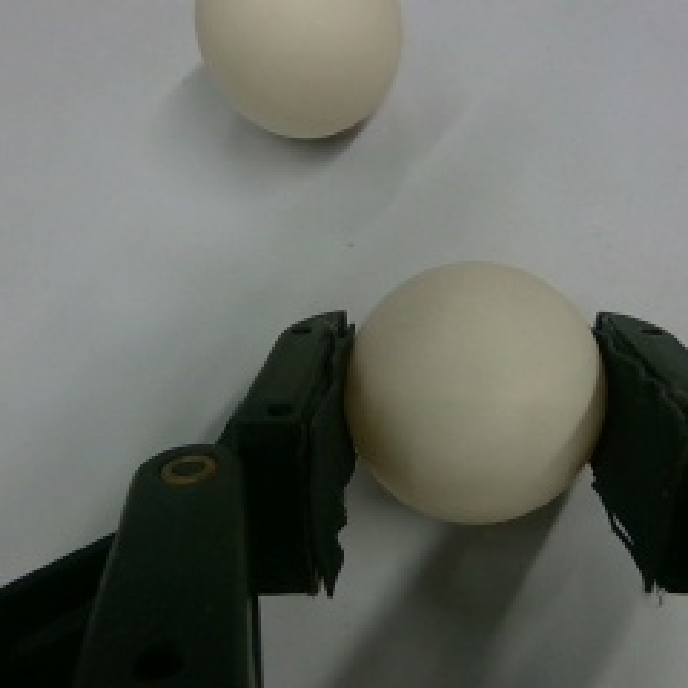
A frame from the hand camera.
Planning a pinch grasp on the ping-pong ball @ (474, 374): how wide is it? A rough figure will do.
3 cm.

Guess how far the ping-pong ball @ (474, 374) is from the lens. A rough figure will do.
7 cm.

